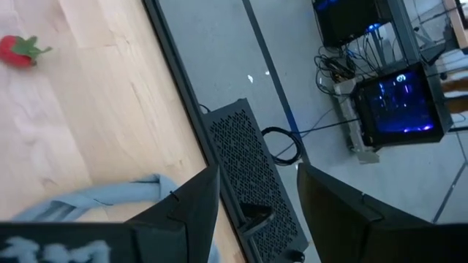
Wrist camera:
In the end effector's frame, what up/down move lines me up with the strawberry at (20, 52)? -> Shift 48 millimeters up.
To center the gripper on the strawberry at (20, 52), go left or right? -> Should be left.
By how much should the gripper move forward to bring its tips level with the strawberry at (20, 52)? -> The strawberry at (20, 52) is 184 millimeters ahead.
